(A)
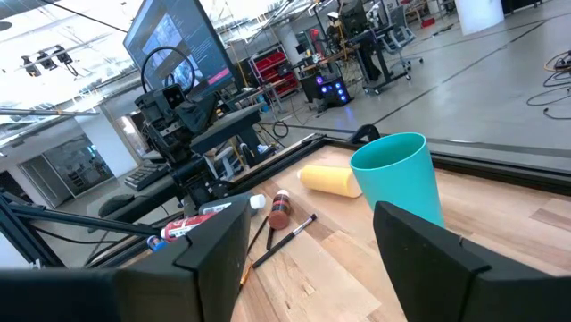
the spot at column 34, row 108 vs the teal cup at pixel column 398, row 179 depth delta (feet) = 14.2
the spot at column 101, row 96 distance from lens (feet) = 16.1
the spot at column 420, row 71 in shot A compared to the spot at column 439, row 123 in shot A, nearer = spot at column 439, row 123 in shot A
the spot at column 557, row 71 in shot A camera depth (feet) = 8.6
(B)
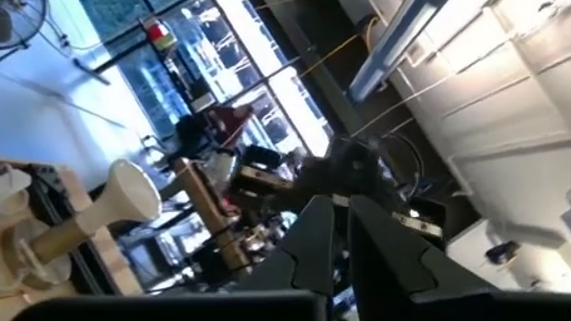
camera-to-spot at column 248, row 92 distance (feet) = 13.7
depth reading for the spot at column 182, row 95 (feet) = 13.4
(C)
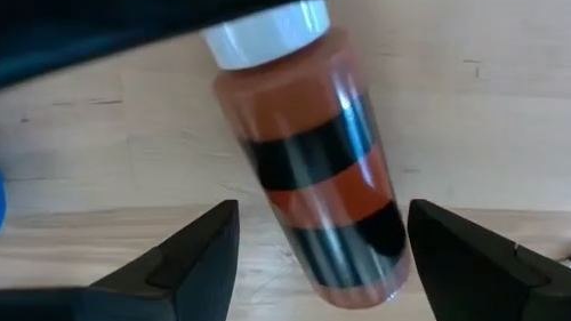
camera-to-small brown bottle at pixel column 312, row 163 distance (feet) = 0.3
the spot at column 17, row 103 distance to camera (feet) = 0.3
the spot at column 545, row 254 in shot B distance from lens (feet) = 11.9
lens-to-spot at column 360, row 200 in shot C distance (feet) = 0.3
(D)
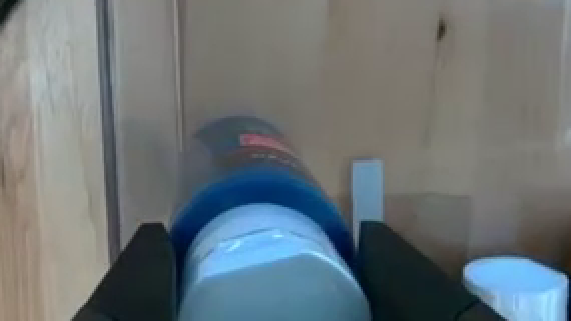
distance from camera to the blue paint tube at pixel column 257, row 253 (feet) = 0.3
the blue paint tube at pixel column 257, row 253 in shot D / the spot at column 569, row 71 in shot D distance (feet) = 0.5
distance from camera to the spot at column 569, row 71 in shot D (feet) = 0.7
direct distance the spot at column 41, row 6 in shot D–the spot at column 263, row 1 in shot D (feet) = 0.2
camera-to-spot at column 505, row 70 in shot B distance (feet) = 9.9
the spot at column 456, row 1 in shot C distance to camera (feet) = 0.3
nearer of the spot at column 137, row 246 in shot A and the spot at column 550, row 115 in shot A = spot at column 137, row 246 in shot A
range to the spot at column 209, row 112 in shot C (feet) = 0.4
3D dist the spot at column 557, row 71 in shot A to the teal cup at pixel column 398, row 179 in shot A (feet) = 11.3
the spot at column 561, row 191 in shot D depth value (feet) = 0.7
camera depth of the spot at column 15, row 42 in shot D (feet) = 0.6
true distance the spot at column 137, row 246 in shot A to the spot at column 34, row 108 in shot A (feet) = 17.8
